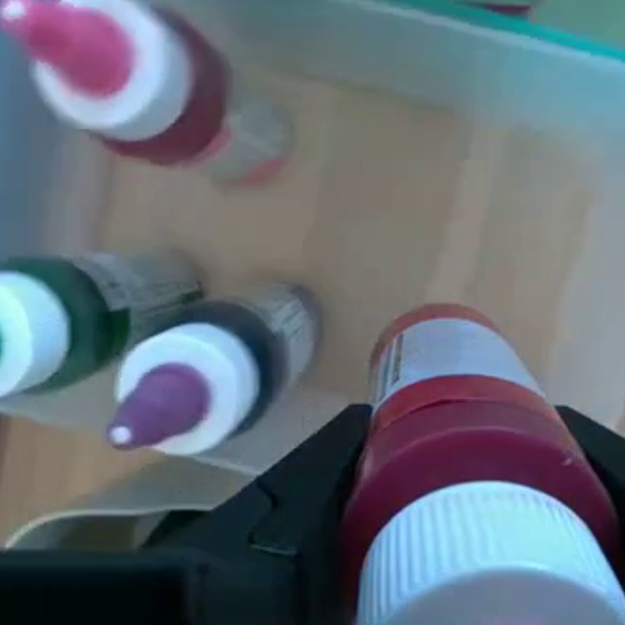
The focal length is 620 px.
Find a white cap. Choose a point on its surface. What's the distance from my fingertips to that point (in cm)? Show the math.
Where the fingertips would meet: pixel (455, 433), depth: about 11.0 cm
White cap: pixel (489, 568), depth: about 5.6 cm
Forward = object depth - fingertip depth = 5.6 - 11.0 = -5.4 cm
Right of the fingertips: about -0.2 cm
Down from the fingertips: about 0.3 cm
Straight-line distance = sqrt(forward^2 + right^2 + down^2) = sqrt((-5.4)^2 + (-0.2)^2 + 0.3^2) = 5.4 cm
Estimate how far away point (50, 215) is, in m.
0.221
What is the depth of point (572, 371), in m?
0.225
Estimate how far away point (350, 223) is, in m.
0.219
